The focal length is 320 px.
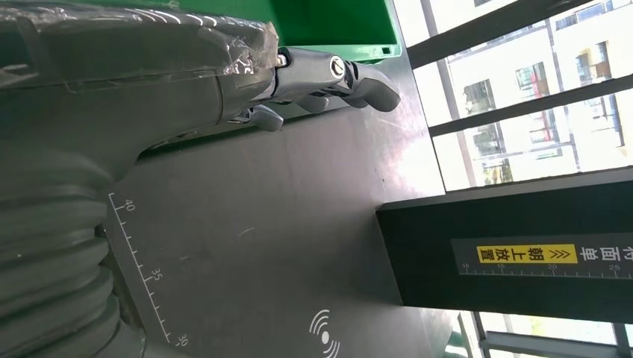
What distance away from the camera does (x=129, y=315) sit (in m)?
0.178

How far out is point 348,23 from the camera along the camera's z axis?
1.244 ft

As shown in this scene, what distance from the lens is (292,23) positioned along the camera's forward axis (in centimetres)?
38.1

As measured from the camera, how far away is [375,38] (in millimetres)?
371

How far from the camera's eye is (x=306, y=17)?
396mm
